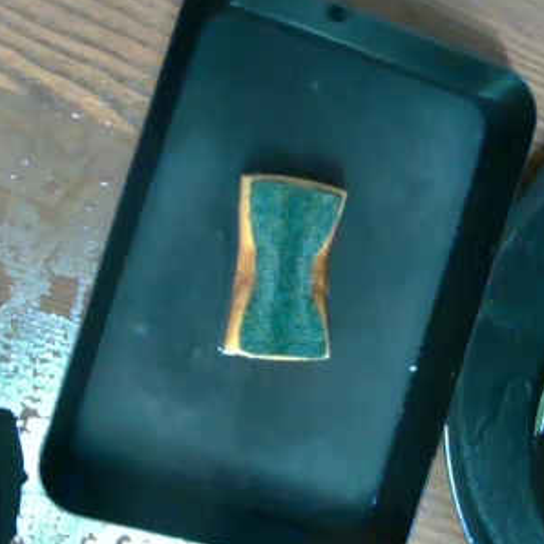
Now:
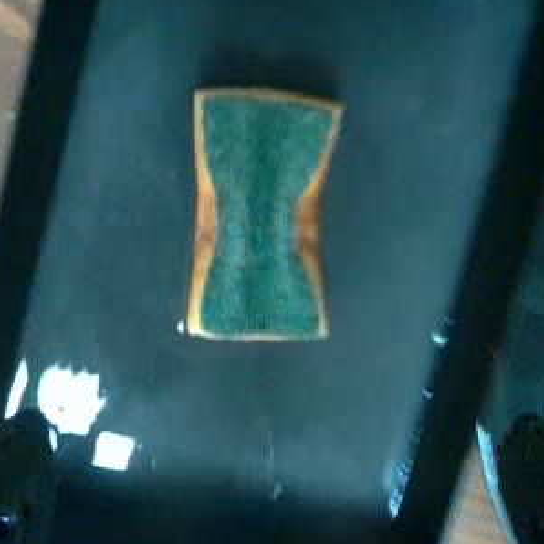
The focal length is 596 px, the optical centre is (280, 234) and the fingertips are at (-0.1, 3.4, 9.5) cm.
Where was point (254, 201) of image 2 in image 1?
[283, 256]
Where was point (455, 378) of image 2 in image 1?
[423, 399]
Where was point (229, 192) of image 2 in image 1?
[266, 248]
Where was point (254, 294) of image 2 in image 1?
[278, 325]
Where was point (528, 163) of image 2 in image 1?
[478, 240]
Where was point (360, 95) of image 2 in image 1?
[360, 185]
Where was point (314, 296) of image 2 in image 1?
[322, 328]
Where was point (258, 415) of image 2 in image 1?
[273, 421]
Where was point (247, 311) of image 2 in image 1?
[273, 336]
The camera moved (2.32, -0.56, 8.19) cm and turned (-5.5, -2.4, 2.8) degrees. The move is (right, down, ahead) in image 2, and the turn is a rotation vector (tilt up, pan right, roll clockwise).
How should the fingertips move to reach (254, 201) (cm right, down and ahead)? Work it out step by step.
Match in image 1: (283, 256)
Lens distortion: small
Corrected for the turn = (283, 256) rotated by (5.5, 2.4, -2.8) degrees = (308, 198)
Disparity in x = 308 − 254 = 54 px
Pixels from centre = 308 − 280 = 28 px
Depth = (focal length × move right − pixels from centre × move ahead) ÷ disparity = (596 × 2.32 − 28 × 8.19) ÷ 54 = (1382.72 − 229.32) ÷ 54 = 1153.4 ÷ 54 = 21.4 cm
Right of the camera = (x − centre x) × depth ÷ focal length = (254 − 280) × 21.4 ÷ 596 = -0.9 cm
Down from the camera = (y − centre y) × depth ÷ focal length = (201 − 234) × 21.4 ÷ 596 = -1.2 cm
From the fingertips = (right, down, depth) − fingertips = (-0.9, -1.2, 21.4) − (-0.1, 3.4, 9.5) = (-0.8, -4.6, 11.9) cm
Between the fingers? no
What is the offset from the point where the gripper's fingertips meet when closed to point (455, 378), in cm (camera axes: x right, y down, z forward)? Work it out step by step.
Match in image 1: (423, 399)
Lens distortion: small
Corrected for the turn = (423, 399) rotated by (5.5, 2.4, -2.8) degrees = (453, 333)
Disparity in y = 333 − 378 = -45 px
Pixels from centre = 333 − 234 = 99 px
Depth = (focal length × move down − pixels from centre × move ahead) ÷ disparity = (596 × (-0.56) − 99 × 8.19) ÷ (-45) = (-333.76 − 810.81) ÷ (-45) = -1144.57 ÷ (-45) = 25.4 cm
Right of the camera = (x − centre x) × depth ÷ focal length = (455 − 280) × 25.4 ÷ 596 = 7.5 cm
Down from the camera = (y − centre y) × depth ÷ focal length = (378 − 234) × 25.4 ÷ 596 = 6.1 cm
From the fingertips = (right, down, depth) − fingertips = (7.5, 6.1, 25.4) − (-0.1, 3.4, 9.5) = (7.6, 2.7, 15.9) cm
Between the fingers? no
